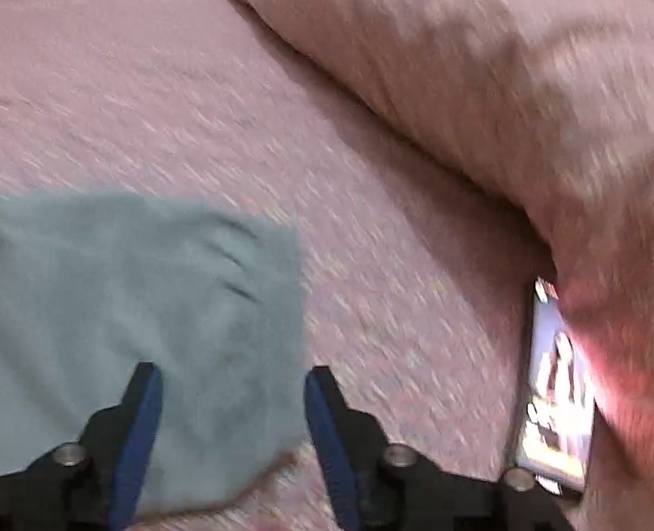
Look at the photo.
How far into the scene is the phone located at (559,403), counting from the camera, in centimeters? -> 24.1 cm.
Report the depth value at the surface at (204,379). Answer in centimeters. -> 18.5 cm.
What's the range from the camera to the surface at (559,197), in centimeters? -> 20.8 cm.
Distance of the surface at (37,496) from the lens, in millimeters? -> 51 mm.
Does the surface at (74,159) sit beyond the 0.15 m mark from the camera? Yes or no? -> Yes.
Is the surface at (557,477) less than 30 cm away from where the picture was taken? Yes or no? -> Yes.
